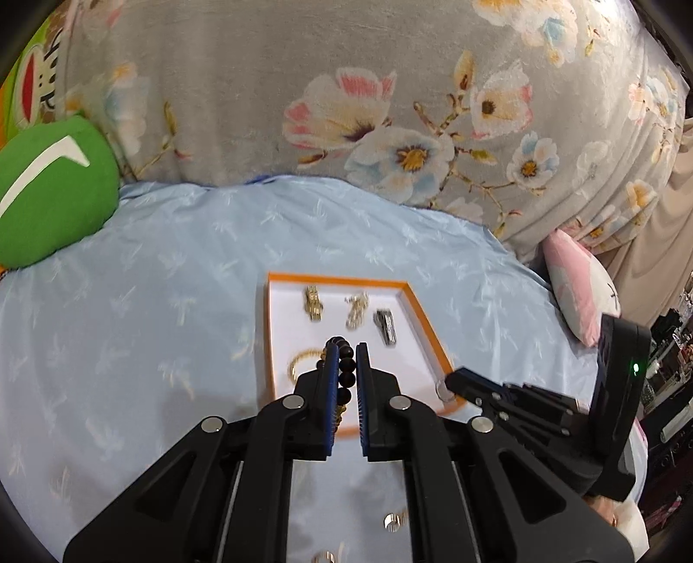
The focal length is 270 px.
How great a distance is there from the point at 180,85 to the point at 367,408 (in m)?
0.51

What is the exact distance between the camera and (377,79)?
1.148ft

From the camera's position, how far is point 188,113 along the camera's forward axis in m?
0.34

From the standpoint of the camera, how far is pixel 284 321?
0.32 m

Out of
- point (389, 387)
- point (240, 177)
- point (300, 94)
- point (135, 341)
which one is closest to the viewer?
point (389, 387)

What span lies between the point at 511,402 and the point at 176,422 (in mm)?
283

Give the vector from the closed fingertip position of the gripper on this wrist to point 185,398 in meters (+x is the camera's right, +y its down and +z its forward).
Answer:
(-0.155, 0.078, 0.074)

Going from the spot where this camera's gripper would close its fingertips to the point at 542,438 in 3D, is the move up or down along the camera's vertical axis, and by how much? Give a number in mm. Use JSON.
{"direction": "down", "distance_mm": 58}

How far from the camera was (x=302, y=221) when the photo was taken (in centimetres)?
45.4

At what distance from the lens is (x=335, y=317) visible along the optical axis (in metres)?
0.34

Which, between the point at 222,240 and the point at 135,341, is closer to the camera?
the point at 135,341

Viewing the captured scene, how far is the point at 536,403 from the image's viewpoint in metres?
0.15

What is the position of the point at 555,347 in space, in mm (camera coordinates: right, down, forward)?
(464, 147, 445)

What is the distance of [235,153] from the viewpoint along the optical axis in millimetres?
432

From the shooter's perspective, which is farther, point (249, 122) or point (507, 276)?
point (507, 276)

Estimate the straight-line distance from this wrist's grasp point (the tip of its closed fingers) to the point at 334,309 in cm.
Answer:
22.7

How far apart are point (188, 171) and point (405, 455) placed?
0.56 m

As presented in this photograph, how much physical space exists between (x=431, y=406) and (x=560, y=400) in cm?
16.0

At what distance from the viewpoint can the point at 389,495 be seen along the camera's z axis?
0.615 ft

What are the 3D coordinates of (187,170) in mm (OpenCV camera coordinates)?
(-312, -218, 424)

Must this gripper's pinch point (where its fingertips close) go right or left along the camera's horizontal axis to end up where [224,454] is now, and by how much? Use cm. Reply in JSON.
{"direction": "left", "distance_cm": 3.1}

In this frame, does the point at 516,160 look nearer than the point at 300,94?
No

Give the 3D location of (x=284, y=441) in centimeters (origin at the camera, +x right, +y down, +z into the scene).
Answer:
(-1.6, 4.1, 5.9)

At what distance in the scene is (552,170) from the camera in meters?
0.49

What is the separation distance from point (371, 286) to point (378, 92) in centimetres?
33.3

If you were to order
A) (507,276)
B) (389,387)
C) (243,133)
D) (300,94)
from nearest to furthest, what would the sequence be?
(389,387) < (300,94) < (243,133) < (507,276)

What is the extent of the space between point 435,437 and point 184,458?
2.53 inches
